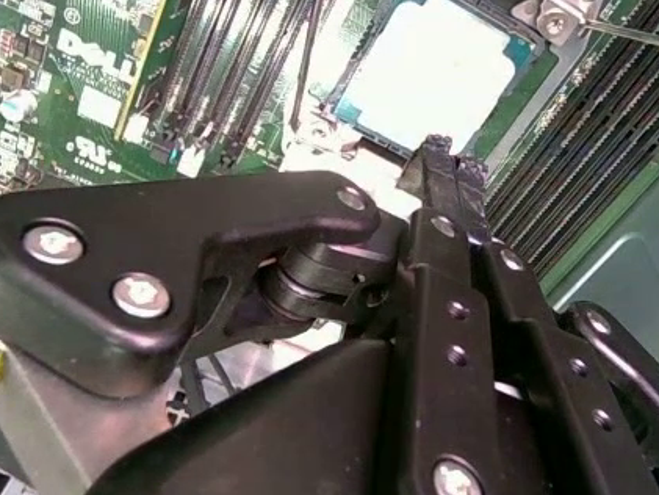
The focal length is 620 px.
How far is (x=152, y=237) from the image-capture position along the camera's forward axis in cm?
8.2

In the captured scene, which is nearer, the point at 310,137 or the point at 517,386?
the point at 517,386

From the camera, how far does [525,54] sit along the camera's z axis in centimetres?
18.7

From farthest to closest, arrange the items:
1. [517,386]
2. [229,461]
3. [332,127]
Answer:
[332,127] > [517,386] > [229,461]

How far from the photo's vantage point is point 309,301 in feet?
0.36

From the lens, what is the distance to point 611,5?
7.07 inches

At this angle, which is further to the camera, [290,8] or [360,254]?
[290,8]

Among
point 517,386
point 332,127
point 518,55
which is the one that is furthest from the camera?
point 332,127

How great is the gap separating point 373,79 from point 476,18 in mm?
37

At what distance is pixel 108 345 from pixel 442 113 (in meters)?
0.15

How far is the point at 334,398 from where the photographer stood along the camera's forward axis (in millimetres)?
76

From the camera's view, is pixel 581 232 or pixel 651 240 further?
pixel 581 232

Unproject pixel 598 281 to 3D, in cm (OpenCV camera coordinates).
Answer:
(10.1, 1.3, 22.5)

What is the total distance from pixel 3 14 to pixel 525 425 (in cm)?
20.7

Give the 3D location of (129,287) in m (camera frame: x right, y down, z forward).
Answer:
(-0.022, 0.004, 0.073)

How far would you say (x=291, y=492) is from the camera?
2.45 inches

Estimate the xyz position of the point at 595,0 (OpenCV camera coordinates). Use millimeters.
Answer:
(80, -75, 179)

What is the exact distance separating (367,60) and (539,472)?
14.5 cm

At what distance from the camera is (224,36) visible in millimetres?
199

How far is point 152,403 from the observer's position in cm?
7.4

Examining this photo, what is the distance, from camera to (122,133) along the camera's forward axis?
0.20 meters
